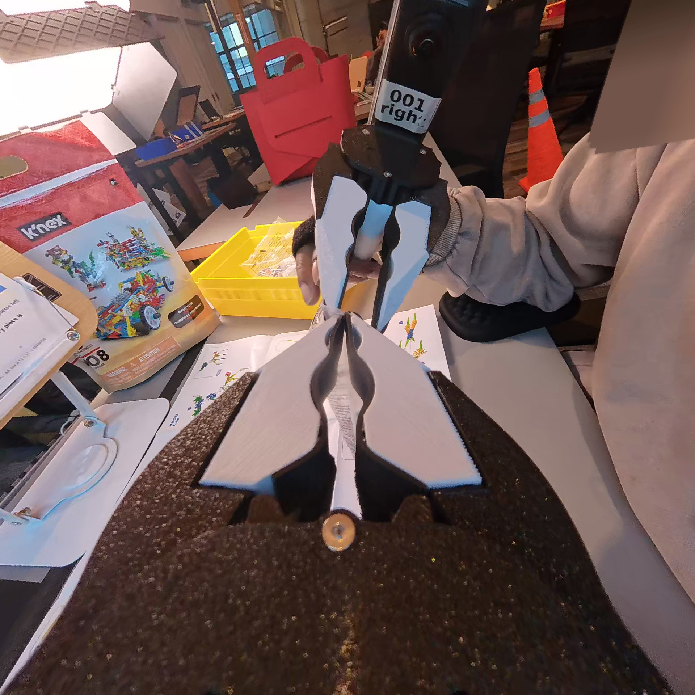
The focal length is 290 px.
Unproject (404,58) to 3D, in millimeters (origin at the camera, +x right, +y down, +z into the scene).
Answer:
(33, -164, 166)

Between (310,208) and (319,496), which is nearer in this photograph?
(319,496)

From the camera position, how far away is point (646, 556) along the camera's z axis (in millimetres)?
229

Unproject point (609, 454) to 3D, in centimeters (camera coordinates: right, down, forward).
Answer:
(23.9, 9.7, 26.6)

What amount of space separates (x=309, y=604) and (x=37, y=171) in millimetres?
566

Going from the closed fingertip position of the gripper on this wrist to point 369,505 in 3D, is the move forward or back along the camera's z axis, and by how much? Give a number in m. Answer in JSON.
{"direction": "forward", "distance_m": 0.140}

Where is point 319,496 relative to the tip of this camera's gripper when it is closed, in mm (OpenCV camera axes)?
(-30, 175, 163)

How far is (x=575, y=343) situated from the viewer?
0.401 metres

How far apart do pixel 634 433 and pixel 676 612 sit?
0.399 feet

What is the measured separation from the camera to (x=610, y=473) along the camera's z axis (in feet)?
0.893

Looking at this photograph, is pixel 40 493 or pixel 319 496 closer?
pixel 319 496

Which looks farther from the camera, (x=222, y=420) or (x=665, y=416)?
(x=665, y=416)

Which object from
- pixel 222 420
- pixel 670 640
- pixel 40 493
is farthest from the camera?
pixel 40 493

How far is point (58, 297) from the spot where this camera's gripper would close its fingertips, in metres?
0.450

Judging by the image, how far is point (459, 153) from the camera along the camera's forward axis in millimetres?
1041

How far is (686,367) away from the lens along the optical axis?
8.51 inches

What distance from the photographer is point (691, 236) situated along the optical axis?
21.4cm

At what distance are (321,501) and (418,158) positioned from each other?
32.6 centimetres

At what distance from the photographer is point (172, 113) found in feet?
8.987

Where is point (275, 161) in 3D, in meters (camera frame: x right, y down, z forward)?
(-0.238, -0.615, 0.963)

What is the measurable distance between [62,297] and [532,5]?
126.4cm

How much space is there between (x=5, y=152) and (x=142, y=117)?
0.287 metres

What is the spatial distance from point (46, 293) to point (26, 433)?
1.901 meters

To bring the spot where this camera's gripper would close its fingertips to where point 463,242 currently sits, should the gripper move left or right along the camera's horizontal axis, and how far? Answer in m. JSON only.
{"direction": "right", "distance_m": 0.135}

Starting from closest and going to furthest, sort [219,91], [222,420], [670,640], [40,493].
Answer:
[222,420] → [670,640] → [40,493] → [219,91]

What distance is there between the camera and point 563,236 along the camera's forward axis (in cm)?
32.1

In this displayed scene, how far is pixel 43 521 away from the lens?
1.225 feet
